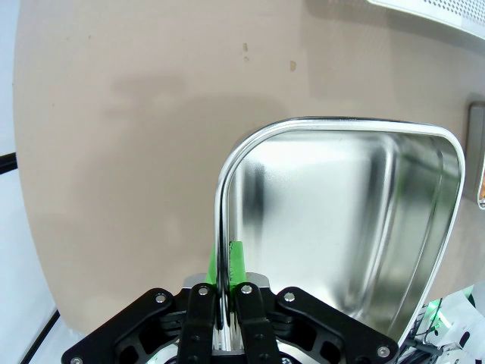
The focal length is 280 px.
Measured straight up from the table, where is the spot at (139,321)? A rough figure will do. 24 cm
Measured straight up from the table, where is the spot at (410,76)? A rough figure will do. 0 cm
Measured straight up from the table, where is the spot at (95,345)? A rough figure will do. 26 cm
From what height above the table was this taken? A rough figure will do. 32 cm
